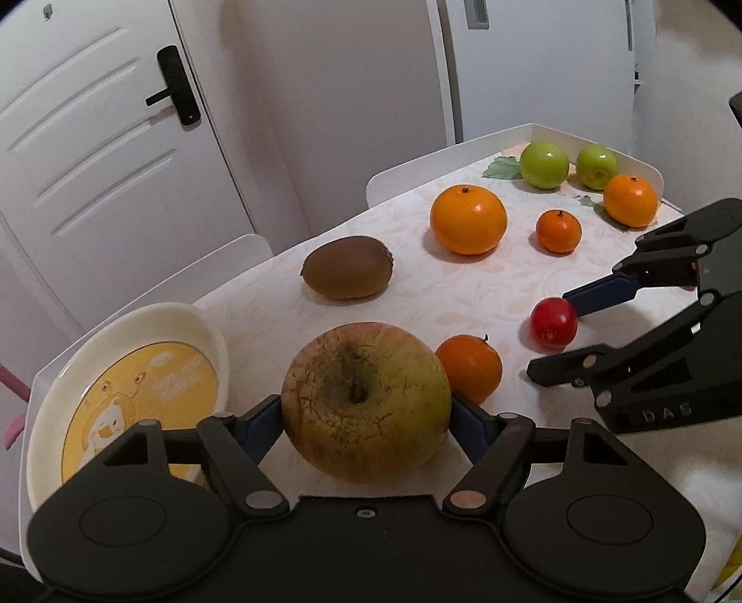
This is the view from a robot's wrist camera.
How wide is the big apple where the fingers would close on it?
(A) 0.110 m
(B) 0.043 m
(C) 0.069 m
C
Can you tell me whether the small mandarin or the white dish is closer to the camera?
(A) the small mandarin
(B) the white dish
A
Estimate how far from the lens the big apple is.
(A) 0.083 m
(B) 0.126 m
B
